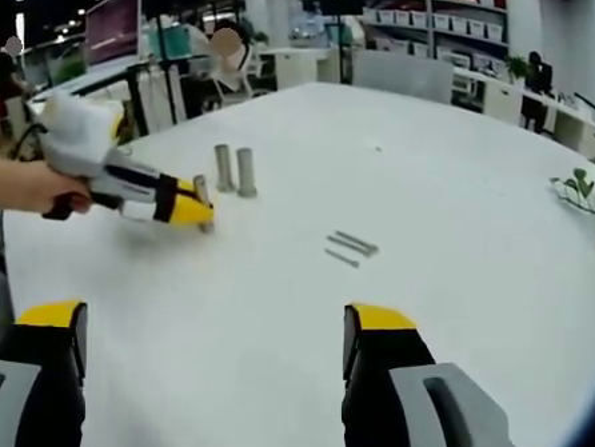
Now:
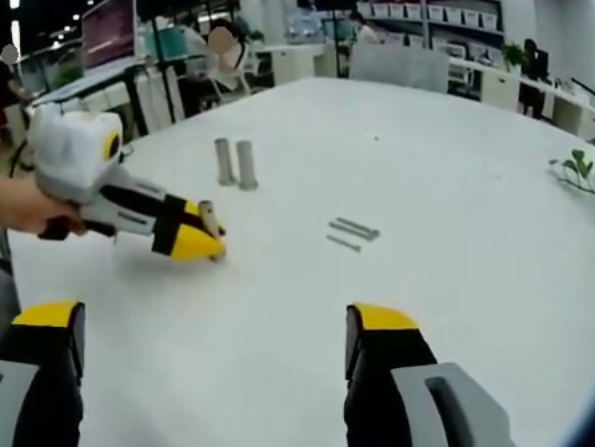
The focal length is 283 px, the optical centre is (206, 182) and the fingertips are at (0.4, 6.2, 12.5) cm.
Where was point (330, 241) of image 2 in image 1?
[327, 254]
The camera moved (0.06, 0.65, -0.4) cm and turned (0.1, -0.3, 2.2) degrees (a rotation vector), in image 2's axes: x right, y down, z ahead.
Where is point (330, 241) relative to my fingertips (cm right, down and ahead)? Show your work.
In image 1: (327, 254)
Lens distortion: too large to triangulate
Estimated depth ≈ 26.0 cm
Right of the camera ≈ 12.4 cm
Down from the camera ≈ 5.8 cm
Offset = (right, down, depth) − fingertips = (12.4, 5.8, 26.0) − (0.4, 6.2, 12.5) = (12.0, -0.4, 13.5) cm
Is that point where the fingertips would close? no
